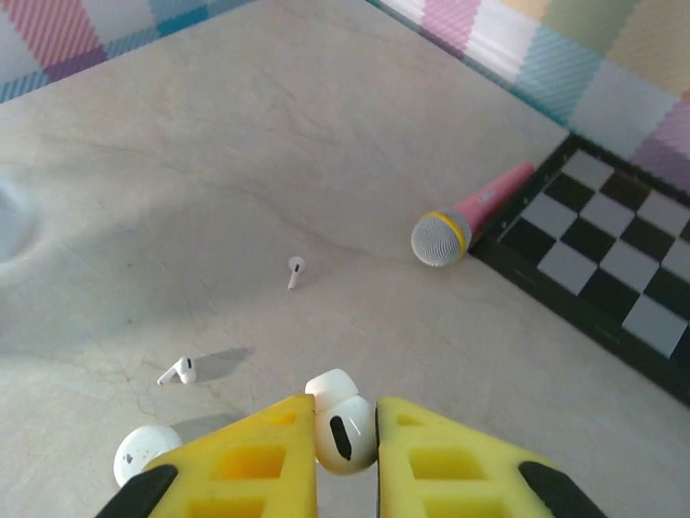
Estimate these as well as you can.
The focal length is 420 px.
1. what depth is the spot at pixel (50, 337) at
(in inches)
14.7 in.
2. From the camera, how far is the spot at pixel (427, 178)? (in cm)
47.6 cm.
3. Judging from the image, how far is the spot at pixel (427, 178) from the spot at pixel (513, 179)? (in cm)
9.1 cm.
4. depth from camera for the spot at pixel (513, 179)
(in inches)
17.4 in.
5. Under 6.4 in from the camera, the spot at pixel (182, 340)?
No.
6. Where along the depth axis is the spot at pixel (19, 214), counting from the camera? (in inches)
17.4 in.
